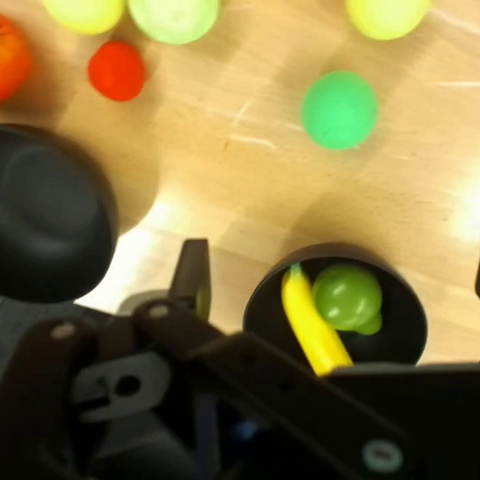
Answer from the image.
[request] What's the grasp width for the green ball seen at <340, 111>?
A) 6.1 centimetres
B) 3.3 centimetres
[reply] A)
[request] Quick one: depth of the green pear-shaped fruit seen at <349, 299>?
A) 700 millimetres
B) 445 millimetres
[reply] B)
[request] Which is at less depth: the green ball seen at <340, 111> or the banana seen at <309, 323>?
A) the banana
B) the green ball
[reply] B)
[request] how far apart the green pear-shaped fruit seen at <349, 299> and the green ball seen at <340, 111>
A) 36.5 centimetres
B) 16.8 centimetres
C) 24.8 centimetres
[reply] B)
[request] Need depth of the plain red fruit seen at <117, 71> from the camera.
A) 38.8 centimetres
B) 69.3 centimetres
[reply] A)
